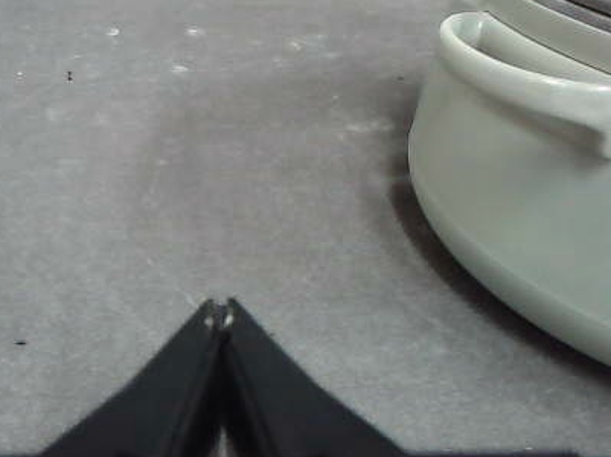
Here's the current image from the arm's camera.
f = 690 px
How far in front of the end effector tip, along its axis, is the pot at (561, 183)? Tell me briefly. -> Approx. 10.5 centimetres.
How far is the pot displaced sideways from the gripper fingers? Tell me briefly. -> Close to 11.5 centimetres right.
